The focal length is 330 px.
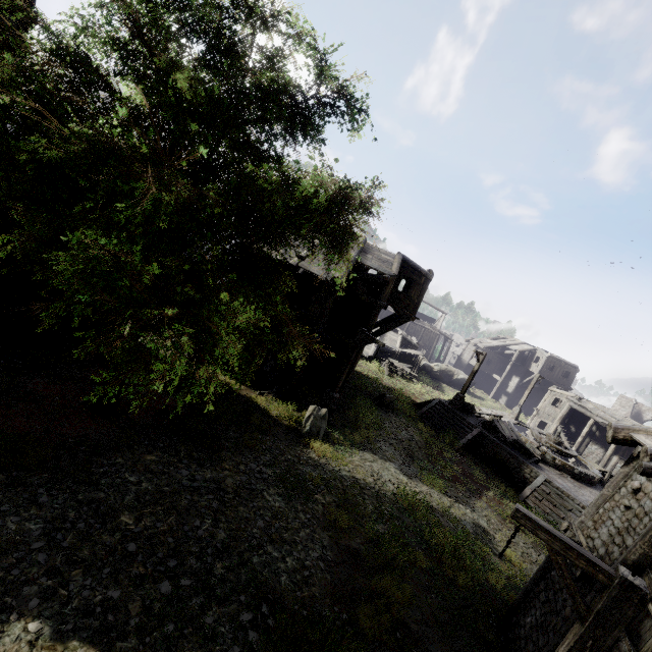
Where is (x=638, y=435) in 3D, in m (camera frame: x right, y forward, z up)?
(7.29, 7.61, -2.56)

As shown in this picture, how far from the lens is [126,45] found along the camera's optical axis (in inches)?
222

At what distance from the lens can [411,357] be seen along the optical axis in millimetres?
38312

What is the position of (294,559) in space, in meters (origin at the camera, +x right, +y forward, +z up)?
(-0.74, 7.76, -5.56)

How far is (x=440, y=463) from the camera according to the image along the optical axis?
60.2ft

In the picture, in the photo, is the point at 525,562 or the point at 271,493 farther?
the point at 525,562

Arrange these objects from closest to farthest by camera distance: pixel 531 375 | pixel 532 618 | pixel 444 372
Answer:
pixel 532 618 → pixel 444 372 → pixel 531 375

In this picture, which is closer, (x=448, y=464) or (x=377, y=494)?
(x=377, y=494)

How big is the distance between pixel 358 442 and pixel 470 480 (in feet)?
23.4

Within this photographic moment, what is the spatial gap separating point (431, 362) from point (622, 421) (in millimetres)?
25031

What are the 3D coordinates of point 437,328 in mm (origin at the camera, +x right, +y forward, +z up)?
(16949, 49531, -387)

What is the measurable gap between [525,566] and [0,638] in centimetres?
1522

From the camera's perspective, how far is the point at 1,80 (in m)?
4.96

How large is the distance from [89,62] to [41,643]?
34.4 ft

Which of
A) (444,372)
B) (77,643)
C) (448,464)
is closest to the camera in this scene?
(77,643)

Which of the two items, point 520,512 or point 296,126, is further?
point 296,126

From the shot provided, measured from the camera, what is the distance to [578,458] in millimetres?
24234

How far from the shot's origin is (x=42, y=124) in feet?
17.9

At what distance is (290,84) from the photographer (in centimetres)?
561

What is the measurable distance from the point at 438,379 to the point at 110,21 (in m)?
41.7

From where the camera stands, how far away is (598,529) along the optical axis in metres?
7.78

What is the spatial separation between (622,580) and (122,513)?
859 centimetres

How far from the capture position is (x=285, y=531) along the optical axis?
8.49 metres
